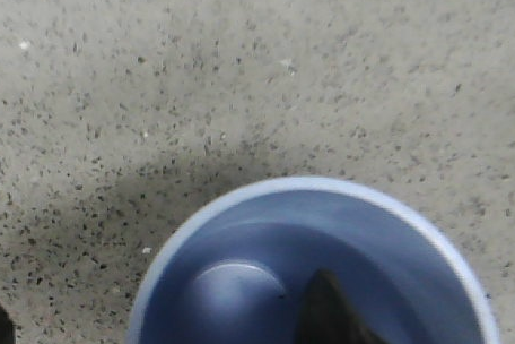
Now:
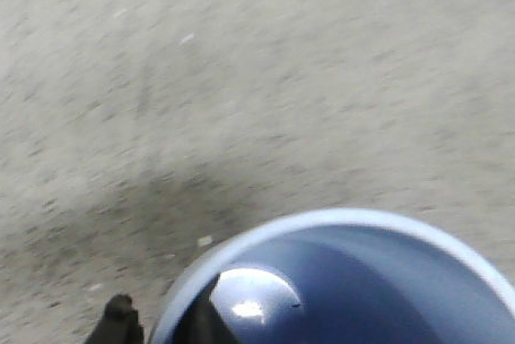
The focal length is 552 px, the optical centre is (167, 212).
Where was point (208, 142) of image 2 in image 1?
[270, 100]
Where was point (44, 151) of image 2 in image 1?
[97, 105]
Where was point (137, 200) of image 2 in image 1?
[193, 160]
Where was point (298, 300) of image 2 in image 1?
moved
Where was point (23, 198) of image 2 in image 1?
[73, 154]
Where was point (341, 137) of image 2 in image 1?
[414, 100]
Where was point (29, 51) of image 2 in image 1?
out of view
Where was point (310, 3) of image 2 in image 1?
out of view
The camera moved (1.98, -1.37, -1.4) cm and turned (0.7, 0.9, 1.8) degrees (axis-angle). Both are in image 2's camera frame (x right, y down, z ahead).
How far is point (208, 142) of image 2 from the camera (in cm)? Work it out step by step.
In image 1: (270, 100)
Lens distortion: small
Without the rotation = (270, 100) rotated by (-0.7, -0.9, -1.8) degrees = (257, 104)
Parallax in x = 257 - 208 = 49 px
Pixels from centre = 257 - 167 = 90 px
Depth = (focal length × move right - pixels from centre × move ahead) / parallax = (552 × 1.98 - 90 × (-1.4)) / 49 = (1092.96 - (-126)) / 49 = 1218.96 / 49 = 24.9 cm
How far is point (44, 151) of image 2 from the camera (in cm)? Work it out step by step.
In image 1: (97, 105)
Lens distortion: small
Without the rotation = (97, 105) rotated by (-0.7, -0.9, -1.8) degrees = (85, 114)
Parallax in x = 85 - 44 = 41 px
Pixels from centre = 85 - 167 = -82 px
Depth = (focal length × move right - pixels from centre × move ahead) / parallax = (552 × 1.98 - (-82) × (-1.4)) / 41 = (1092.96 - 114.8) / 41 = 978.16 / 41 = 23.9 cm
